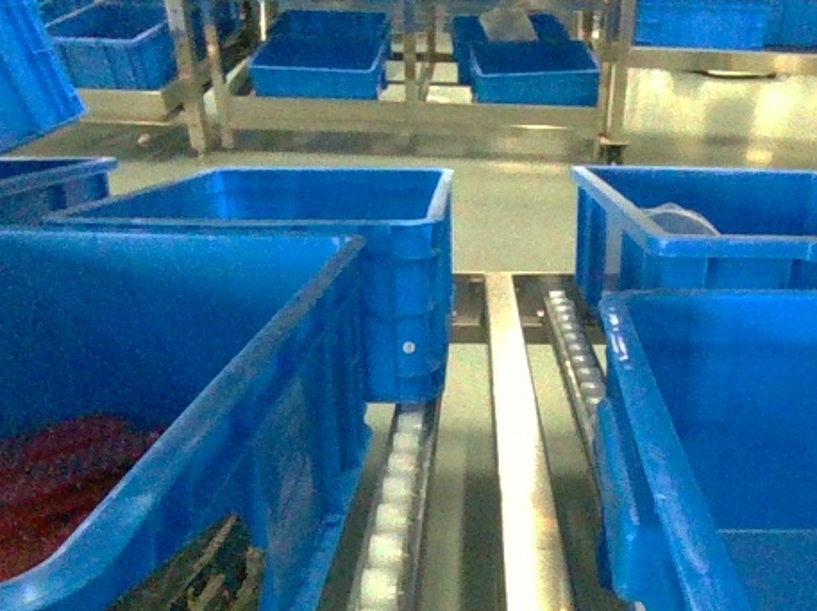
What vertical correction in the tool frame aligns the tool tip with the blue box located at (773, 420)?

down 170mm

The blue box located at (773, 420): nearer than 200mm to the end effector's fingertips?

no

